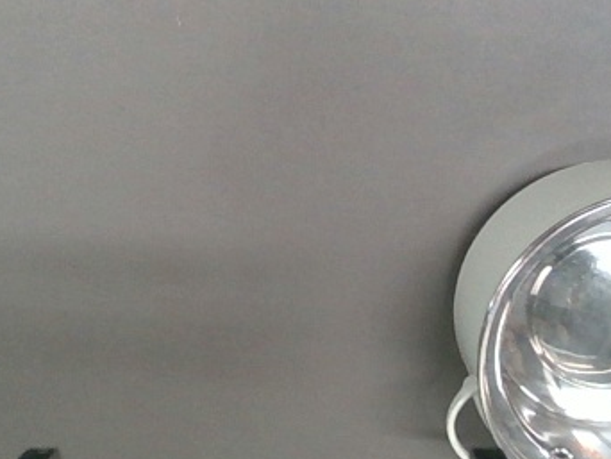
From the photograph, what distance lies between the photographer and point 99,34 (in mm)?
578

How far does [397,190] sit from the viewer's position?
0.59 metres

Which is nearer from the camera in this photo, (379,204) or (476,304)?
(476,304)

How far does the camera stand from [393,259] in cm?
60.8

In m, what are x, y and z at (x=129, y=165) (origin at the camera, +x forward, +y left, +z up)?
(0.603, 0.154, 0.056)

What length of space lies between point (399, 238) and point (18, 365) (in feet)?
1.24

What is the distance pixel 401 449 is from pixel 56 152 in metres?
0.41

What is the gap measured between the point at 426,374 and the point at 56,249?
355mm

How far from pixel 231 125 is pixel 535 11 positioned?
10.39 inches

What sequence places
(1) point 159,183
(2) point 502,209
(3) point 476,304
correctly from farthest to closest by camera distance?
(1) point 159,183
(2) point 502,209
(3) point 476,304

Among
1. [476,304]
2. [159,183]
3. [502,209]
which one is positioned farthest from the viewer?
[159,183]

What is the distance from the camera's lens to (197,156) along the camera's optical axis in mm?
597

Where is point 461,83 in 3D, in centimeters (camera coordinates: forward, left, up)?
(57.0, -12.8, 12.1)

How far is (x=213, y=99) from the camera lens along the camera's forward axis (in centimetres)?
58.5

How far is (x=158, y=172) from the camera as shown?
0.60m

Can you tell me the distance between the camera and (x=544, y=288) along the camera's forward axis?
0.57 metres

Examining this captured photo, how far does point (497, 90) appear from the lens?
1.867ft

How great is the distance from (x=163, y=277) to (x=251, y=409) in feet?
0.49

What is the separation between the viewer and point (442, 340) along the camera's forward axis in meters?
0.62

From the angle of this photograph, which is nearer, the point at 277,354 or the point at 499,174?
the point at 499,174

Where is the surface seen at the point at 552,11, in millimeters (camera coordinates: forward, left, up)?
(552, -198, 174)

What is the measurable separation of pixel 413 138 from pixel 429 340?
7.16 inches

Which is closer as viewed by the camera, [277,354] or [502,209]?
[502,209]
